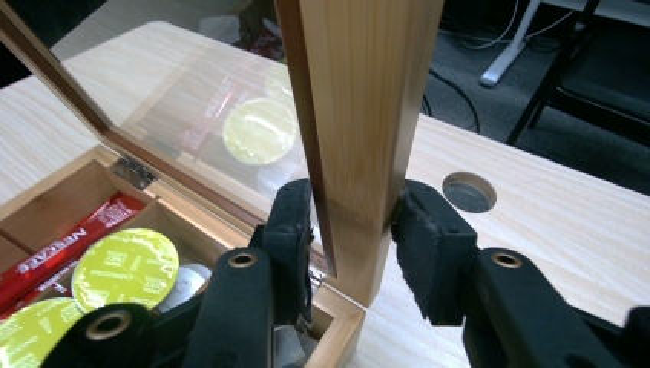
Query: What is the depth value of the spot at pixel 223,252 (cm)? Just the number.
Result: 20.0
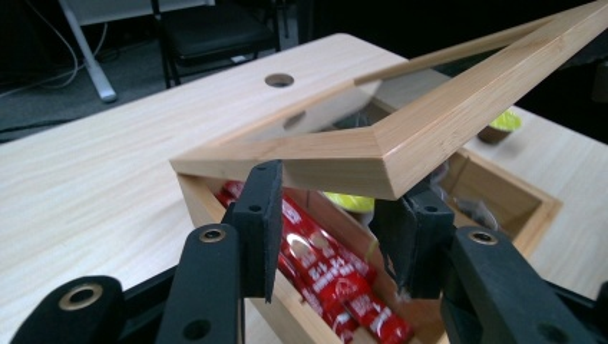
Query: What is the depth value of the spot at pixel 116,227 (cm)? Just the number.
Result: 30.6
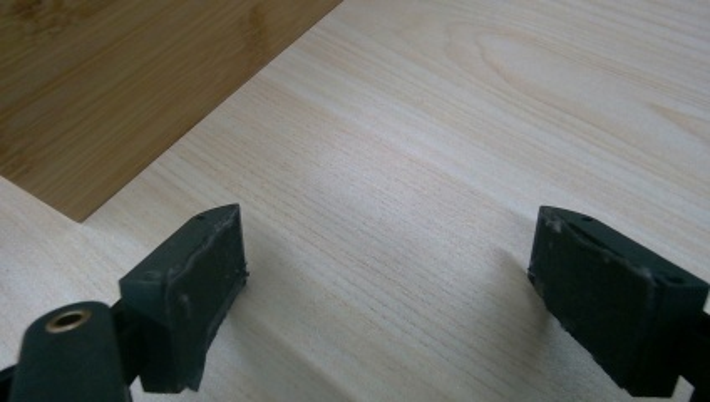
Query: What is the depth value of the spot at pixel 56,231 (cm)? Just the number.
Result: 10.9
